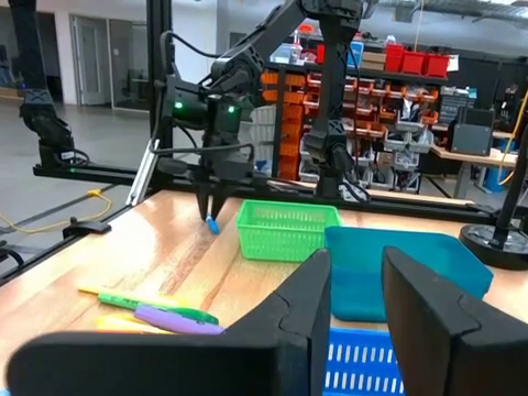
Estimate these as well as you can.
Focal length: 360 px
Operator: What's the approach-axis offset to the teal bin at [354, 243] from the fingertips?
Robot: Something like 34.6 centimeters.
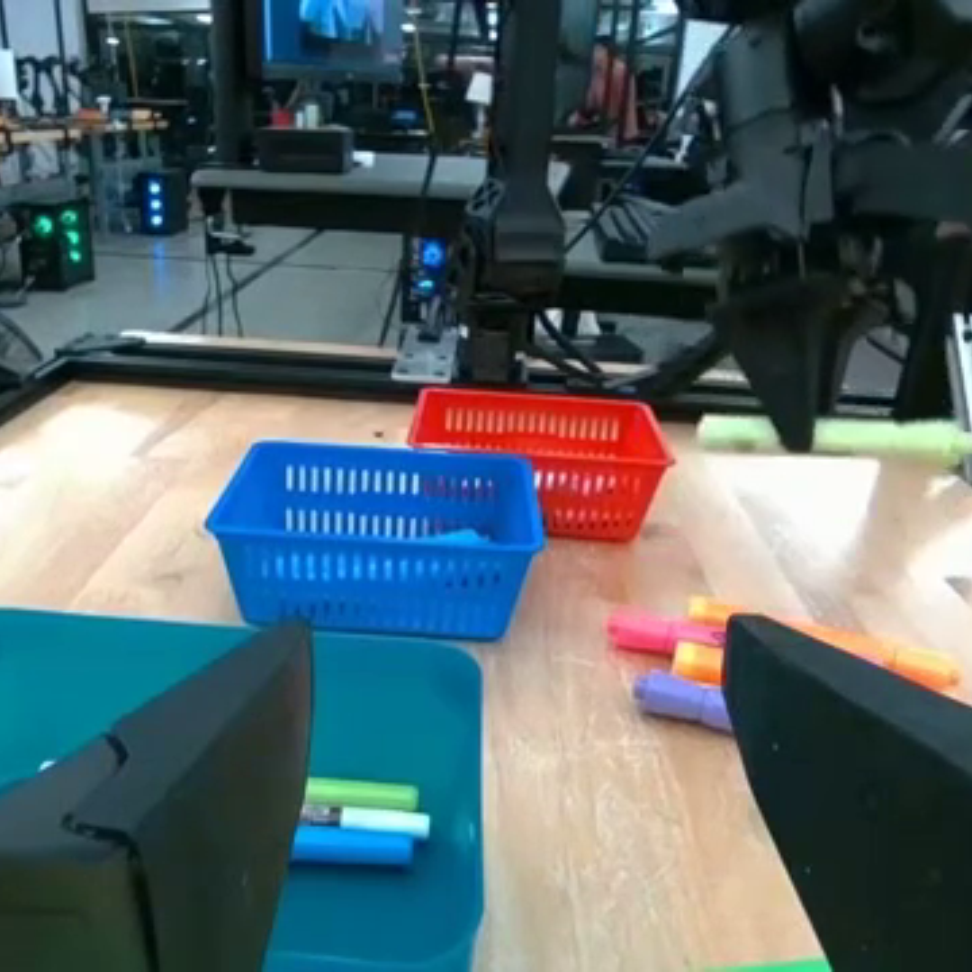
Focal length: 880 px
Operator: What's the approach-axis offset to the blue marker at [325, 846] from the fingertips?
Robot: Something like 13.6 centimeters.
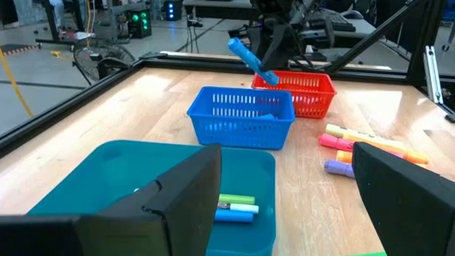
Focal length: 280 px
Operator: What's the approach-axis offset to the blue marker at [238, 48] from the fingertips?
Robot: Something like 28.9 centimeters.
